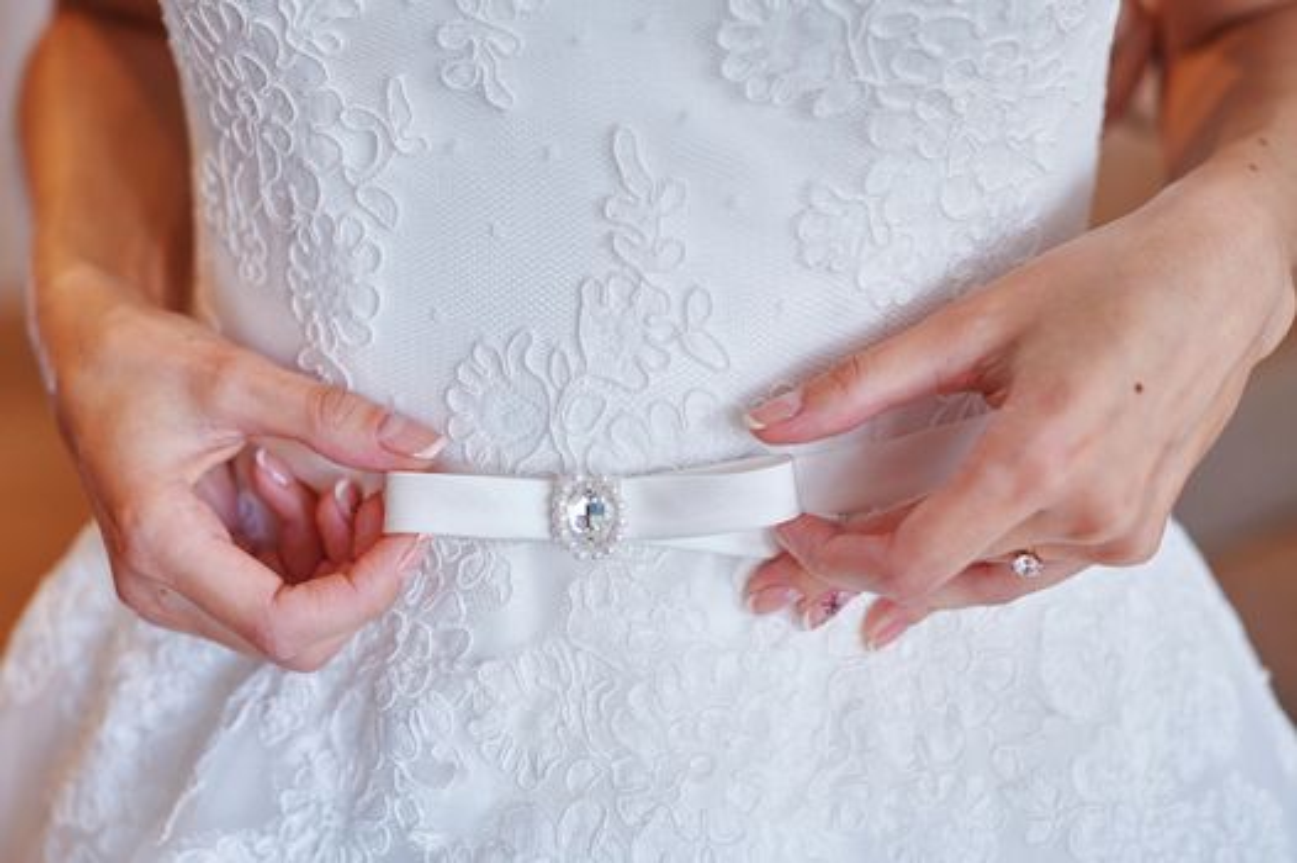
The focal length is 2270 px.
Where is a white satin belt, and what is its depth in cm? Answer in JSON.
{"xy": [696, 494], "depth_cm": 60.4}
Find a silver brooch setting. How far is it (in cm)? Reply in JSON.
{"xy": [588, 516], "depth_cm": 60.8}
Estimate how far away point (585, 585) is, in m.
0.625
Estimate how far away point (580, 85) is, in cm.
58.0
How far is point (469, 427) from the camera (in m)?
0.622
